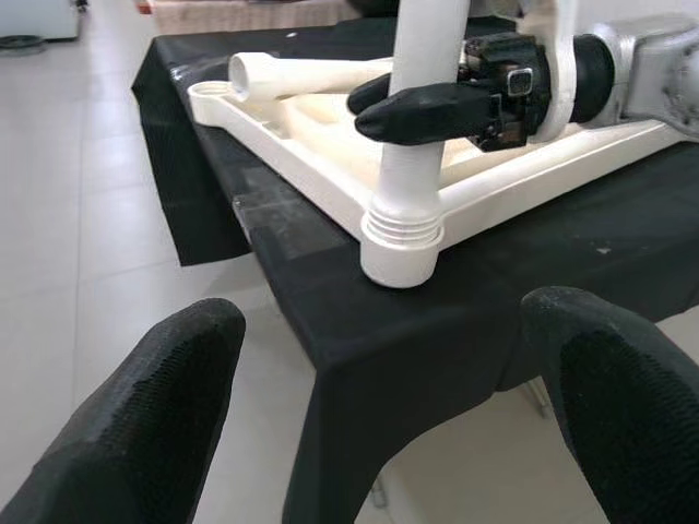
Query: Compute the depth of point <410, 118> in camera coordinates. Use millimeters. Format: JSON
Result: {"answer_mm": 226}
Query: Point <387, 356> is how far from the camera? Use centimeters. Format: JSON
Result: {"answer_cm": 27.6}
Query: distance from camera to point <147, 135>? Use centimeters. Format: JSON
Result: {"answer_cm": 89.9}
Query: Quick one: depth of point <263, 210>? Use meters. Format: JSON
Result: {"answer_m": 0.378}
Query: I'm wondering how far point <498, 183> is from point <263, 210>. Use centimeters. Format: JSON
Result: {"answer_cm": 19.2}
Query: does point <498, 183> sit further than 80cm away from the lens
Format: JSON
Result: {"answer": false}
